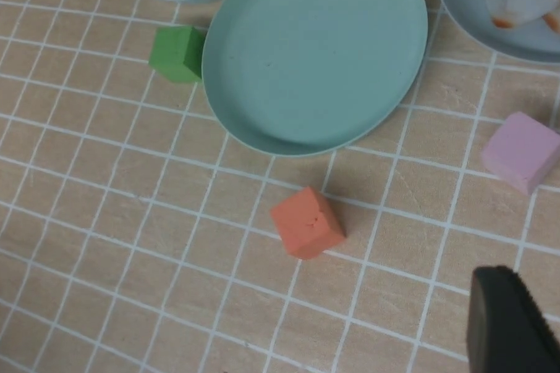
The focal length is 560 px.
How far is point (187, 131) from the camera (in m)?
0.475
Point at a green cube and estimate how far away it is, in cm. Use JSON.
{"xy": [177, 53], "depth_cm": 45.9}
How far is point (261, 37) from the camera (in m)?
0.472
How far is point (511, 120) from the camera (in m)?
0.350
